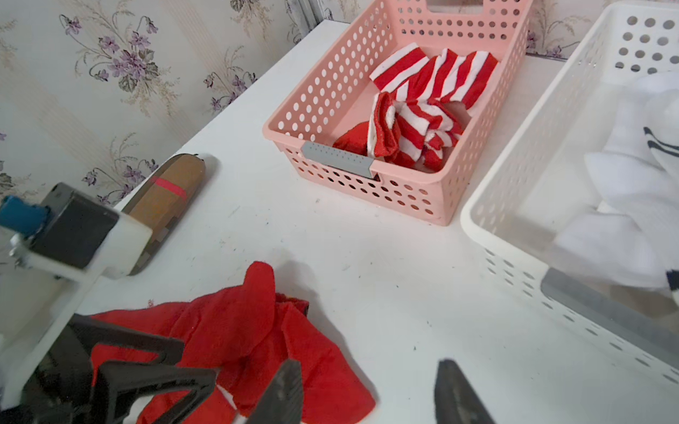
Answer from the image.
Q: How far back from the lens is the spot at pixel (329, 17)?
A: I'd estimate 694 mm.
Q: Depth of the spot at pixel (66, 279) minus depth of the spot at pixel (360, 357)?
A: Looks like -115 mm.
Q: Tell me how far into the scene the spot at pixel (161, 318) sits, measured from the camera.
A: That's 386 mm.
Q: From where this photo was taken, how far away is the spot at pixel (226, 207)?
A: 461 mm.
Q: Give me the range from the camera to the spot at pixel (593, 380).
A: The spot at pixel (593, 380) sits about 248 mm away.
